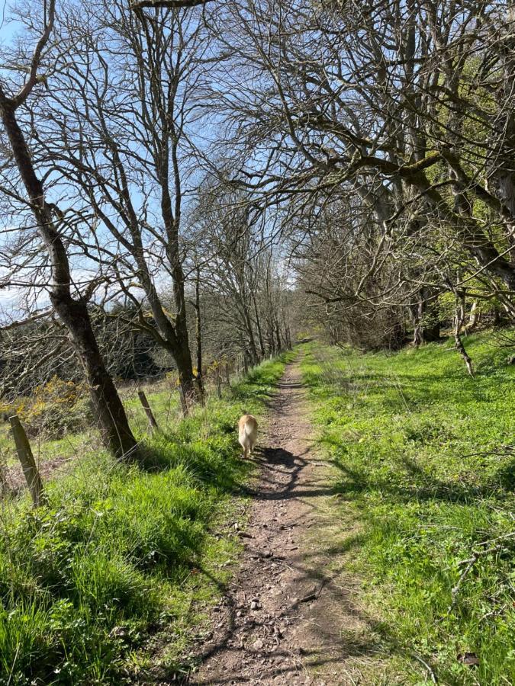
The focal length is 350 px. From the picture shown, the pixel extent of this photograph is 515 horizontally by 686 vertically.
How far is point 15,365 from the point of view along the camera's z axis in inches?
267

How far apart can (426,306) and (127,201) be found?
37.8 feet

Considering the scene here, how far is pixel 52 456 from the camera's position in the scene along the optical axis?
18.3ft

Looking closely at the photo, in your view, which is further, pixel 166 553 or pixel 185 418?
pixel 185 418

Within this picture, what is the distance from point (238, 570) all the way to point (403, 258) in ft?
13.6

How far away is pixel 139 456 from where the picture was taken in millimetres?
5832

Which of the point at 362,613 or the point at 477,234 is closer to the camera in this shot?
the point at 362,613

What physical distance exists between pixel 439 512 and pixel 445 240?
3059mm

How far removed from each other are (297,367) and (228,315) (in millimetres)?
5970

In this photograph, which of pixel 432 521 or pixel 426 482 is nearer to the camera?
pixel 432 521

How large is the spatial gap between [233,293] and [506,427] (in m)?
16.4

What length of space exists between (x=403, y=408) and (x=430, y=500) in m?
3.82

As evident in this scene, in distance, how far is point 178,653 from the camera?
9.08 ft

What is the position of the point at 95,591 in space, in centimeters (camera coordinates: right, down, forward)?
(-135, 207, 292)

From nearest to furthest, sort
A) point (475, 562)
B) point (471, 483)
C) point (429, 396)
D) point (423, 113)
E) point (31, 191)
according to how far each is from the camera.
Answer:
point (475, 562) → point (423, 113) → point (471, 483) → point (31, 191) → point (429, 396)

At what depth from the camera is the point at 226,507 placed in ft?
16.8

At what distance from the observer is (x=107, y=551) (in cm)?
343

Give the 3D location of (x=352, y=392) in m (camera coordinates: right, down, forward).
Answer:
(2.70, 1.40, 9.99)

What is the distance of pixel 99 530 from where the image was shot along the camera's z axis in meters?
3.63

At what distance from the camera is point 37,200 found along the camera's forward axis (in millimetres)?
5336

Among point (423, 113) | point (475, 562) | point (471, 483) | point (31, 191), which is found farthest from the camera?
point (31, 191)

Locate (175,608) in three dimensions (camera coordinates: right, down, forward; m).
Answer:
(-0.75, 2.40, 3.17)

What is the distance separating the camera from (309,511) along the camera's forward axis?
482 centimetres
